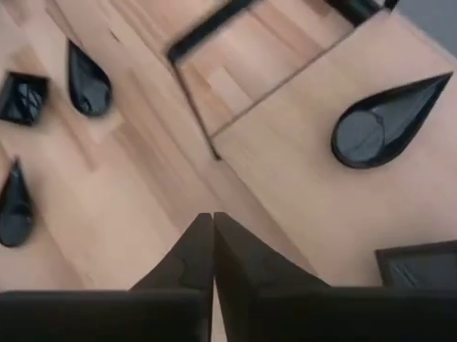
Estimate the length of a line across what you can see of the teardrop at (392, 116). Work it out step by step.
True size: about 4.5 cm
Endpoints: (381, 92), (407, 145)
Size in the image = sqrt((407 - 381)^2 + (145 - 92)^2) = 59 px
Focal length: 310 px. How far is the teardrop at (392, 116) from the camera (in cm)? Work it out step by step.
Depth = focal length * true size / size in the image = 310 * 4.5 / 59 = 23.6 cm
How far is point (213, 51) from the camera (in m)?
0.34
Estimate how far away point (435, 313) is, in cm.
3.6
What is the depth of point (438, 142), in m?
0.24
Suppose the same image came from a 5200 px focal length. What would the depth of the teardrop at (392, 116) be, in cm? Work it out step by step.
Depth = focal length * true size / size in the image = 5200 * 4.5 / 59 = 396.6 cm
